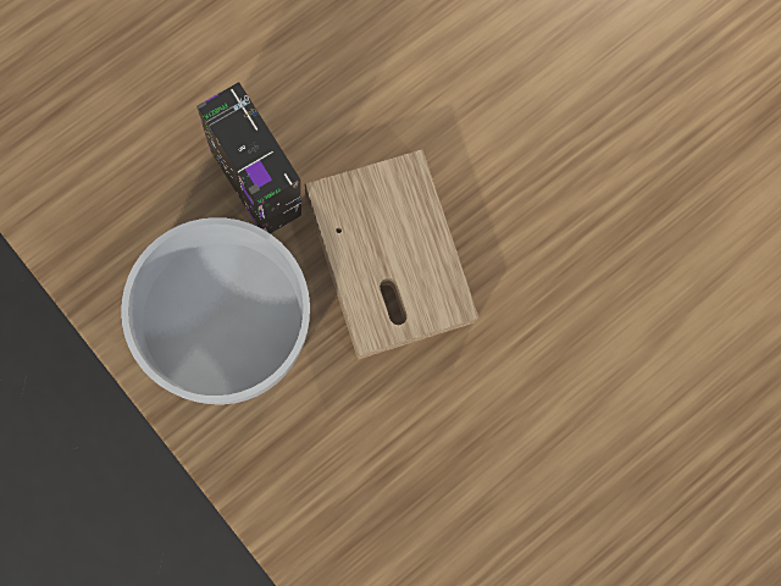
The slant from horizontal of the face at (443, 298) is 0 deg.
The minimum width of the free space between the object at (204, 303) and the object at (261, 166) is 5 mm.
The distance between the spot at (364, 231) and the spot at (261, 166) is 101 mm.
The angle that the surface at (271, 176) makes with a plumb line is 90 deg.
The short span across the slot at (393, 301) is 12 mm.
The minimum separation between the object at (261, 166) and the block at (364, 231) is 7 mm.
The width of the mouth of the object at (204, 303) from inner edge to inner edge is 113 mm.
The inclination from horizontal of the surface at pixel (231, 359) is 0 deg.
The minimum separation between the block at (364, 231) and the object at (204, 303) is 21 mm.
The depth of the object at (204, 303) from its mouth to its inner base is 50 mm.
